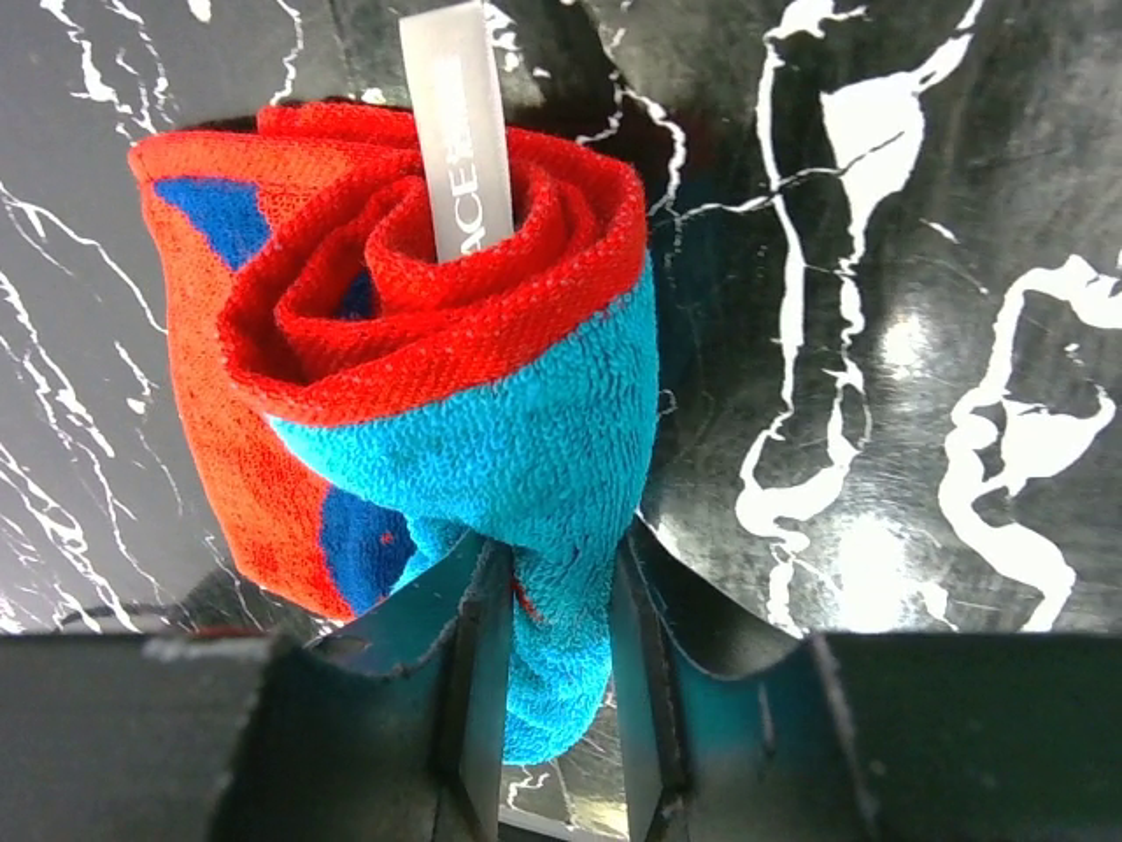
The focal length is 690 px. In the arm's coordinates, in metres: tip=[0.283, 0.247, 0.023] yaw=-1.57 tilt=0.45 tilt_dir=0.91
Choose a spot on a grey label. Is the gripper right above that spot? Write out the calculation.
Grey label: at (449, 60)
Spot straight below the gripper: (584, 475)
Offset right in the picture ~ -0.015 m
Offset up in the picture ~ 0.089 m
Picture right, in the arm's axes = (cos(yaw), sin(yaw)) = (cos(-1.57), sin(-1.57)) = (0.001, -1.000)
Picture up, in the arm's axes = (-sin(yaw), cos(yaw)) = (1.000, 0.001)
Move = offset right * picture right + offset up * picture up = -0.015 * (0.001, -1.000) + 0.089 * (1.000, 0.001) = (0.089, 0.015) m
Goal = tip + move = (0.283, 0.247) + (0.089, 0.015) = (0.372, 0.262) m
Length of the move = sqrt(0.089**2 + 0.015**2) = 0.090 m
Lined up (within 0.02 m)? 0.090 >= 0.02, so no
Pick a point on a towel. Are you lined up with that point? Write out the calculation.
Towel: at (474, 393)
Spot straight below the gripper: (584, 475)
Offset right in the picture ~ 0.002 m
Offset up in the picture ~ 0.053 m
Picture right, in the arm's axes = (cos(yaw), sin(yaw)) = (cos(-1.57), sin(-1.57)) = (0.001, -1.000)
Picture up, in the arm's axes = (-sin(yaw), cos(yaw)) = (1.000, 0.001)
Move = offset right * picture right + offset up * picture up = 0.002 * (0.001, -1.000) + 0.053 * (1.000, 0.001) = (0.053, -0.002) m
Goal = tip + move = (0.283, 0.247) + (0.053, -0.002) = (0.336, 0.245) m
Length of the move = sqrt(0.053**2 + (-0.002)**2) = 0.053 m
Lined up (within 0.02 m)? 0.053 >= 0.02, so no
